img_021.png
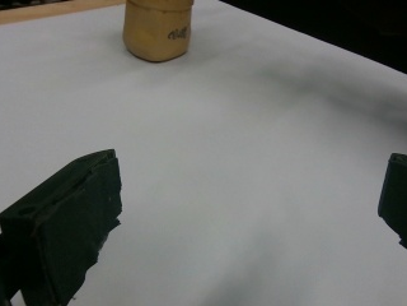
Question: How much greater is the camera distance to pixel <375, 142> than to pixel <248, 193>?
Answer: 7.4 cm.

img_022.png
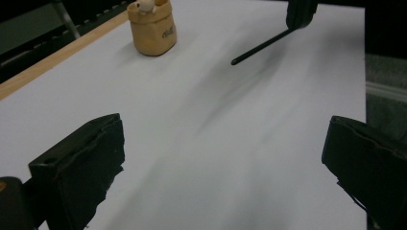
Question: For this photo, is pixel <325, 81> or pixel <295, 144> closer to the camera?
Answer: Pixel <295, 144>.

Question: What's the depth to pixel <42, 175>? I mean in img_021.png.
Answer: 20.1 cm.

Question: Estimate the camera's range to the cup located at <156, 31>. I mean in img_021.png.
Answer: 31.5 cm.

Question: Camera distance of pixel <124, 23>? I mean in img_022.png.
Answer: 50.6 cm.

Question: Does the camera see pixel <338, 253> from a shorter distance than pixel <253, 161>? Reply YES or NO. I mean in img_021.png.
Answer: YES.

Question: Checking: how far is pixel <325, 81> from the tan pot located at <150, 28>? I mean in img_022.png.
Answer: 28.5 cm.

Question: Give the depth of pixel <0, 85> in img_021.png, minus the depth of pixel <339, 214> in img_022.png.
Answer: 9.0 cm.

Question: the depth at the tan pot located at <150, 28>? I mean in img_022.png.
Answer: 34.7 cm.

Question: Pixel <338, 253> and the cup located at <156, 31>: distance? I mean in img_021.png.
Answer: 28.4 cm.

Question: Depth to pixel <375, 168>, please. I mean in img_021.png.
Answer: 25.4 cm.

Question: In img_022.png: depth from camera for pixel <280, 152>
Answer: 22.5 cm.

